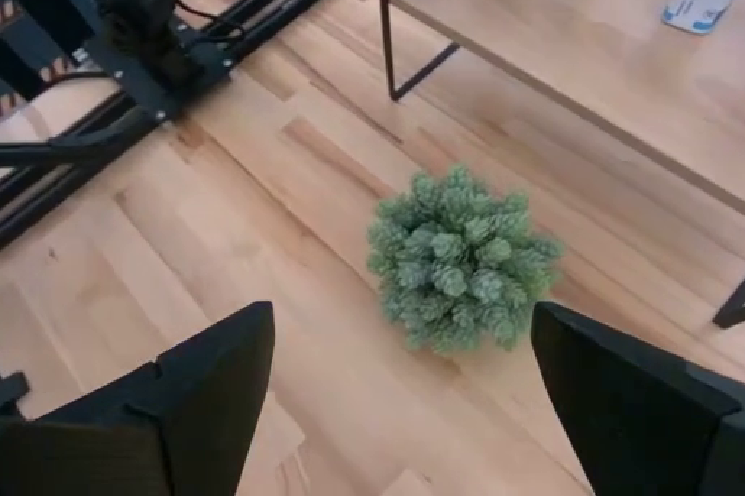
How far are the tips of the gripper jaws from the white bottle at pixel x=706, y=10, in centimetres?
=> 39.0
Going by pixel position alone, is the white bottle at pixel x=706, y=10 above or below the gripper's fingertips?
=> above
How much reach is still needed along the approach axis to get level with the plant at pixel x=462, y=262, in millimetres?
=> 218
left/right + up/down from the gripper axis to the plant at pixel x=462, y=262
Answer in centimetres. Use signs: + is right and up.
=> +6.1, -8.1
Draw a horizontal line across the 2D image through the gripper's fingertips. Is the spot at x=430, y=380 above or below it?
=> below
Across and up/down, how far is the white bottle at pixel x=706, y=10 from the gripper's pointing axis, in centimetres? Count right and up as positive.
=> +24.5, +9.2
